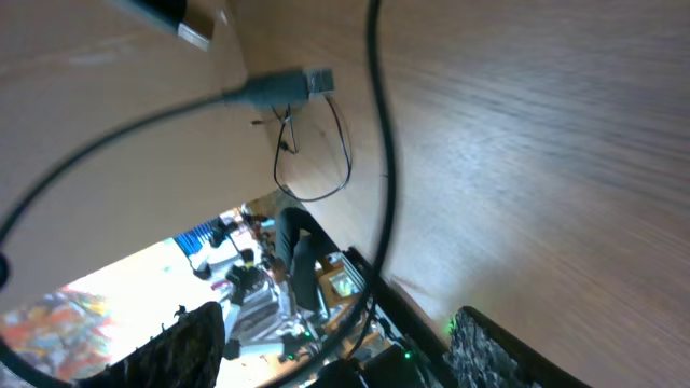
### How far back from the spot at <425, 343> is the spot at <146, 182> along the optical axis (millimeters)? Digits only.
279

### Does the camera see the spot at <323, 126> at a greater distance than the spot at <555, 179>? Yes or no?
Yes

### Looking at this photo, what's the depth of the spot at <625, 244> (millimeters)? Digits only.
168

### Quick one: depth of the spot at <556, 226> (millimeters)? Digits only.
201

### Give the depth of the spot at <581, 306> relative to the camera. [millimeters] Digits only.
209

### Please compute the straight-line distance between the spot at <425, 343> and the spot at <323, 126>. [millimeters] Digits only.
307

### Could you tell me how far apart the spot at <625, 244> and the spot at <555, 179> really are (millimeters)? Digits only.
44

